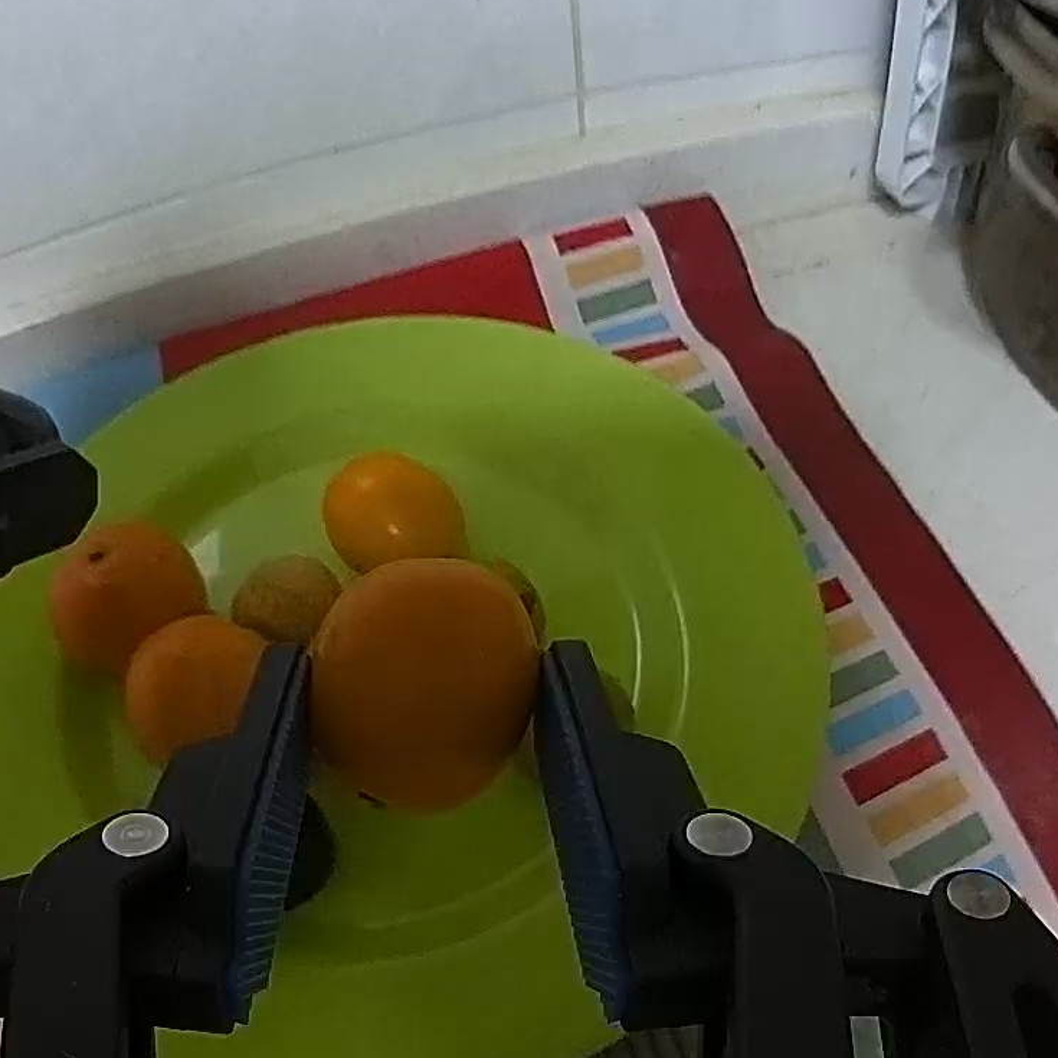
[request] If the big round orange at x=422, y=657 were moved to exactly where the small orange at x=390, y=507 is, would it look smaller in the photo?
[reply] yes
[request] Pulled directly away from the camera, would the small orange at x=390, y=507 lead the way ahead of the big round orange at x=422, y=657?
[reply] yes
